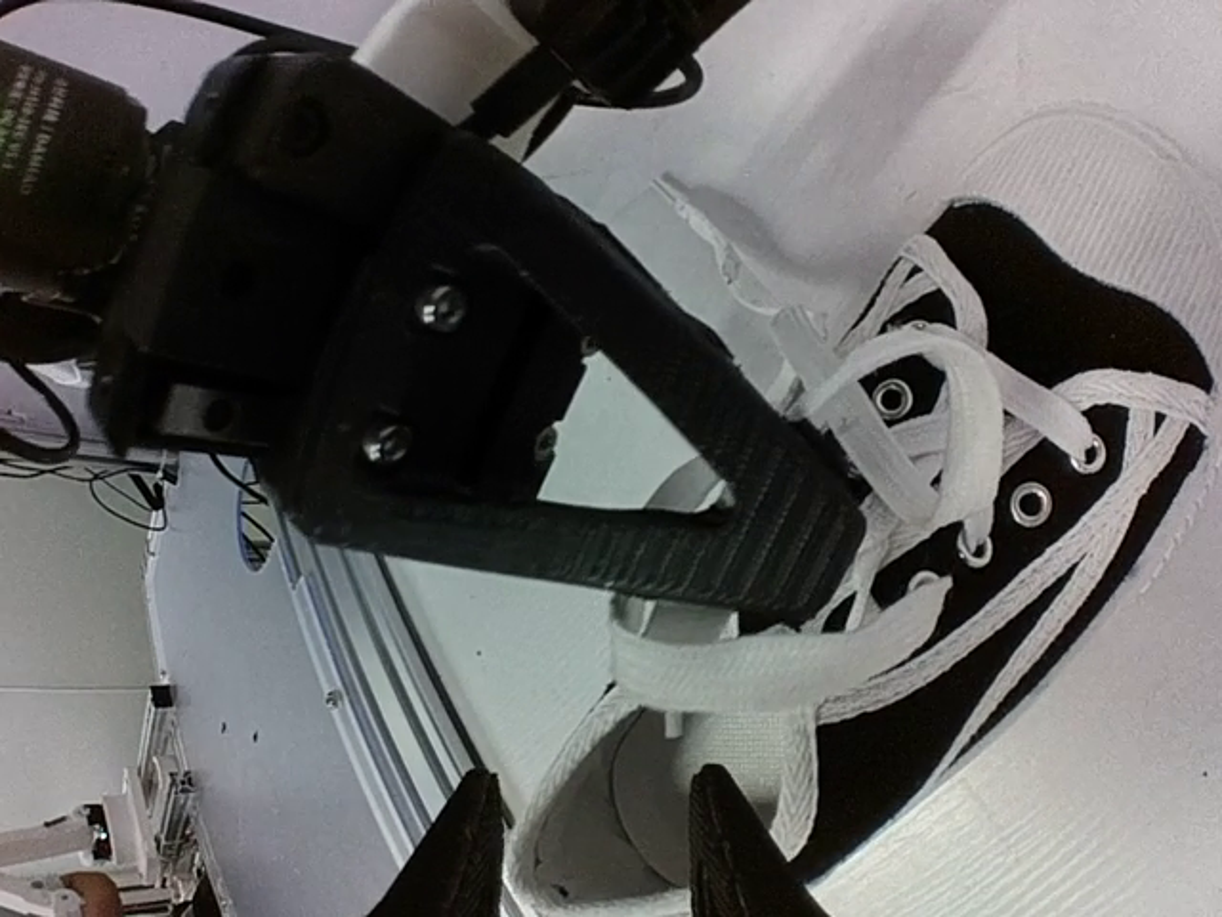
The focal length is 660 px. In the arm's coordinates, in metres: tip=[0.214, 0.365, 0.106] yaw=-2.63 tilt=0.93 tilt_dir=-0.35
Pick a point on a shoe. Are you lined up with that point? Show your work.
Shoe: pixel (898, 767)
Spot straight below the gripper: (846, 690)
Gap right in the image ~ 0.030 m
Gap up in the image ~ -0.006 m
Image right, in the arm's axes = (cos(yaw), sin(yaw)) = (cos(-2.63), sin(-2.63)) = (-0.872, -0.490)
Image up, in the arm's axes = (-sin(yaw), cos(yaw)) = (0.490, -0.872)
Move = gap right * image right + gap up * image up = 0.030 * (-0.872, -0.490) + (-0.006) * (0.490, -0.872) = (-0.029, -0.009) m
Target = tip + move = (0.214, 0.365) + (-0.029, -0.009) = (0.185, 0.356) m
Length of the move = sqrt((-0.029)**2 + (-0.009)**2) = 0.030 m
Lined up (within 0.02 m)? 0.030 >= 0.02, so no
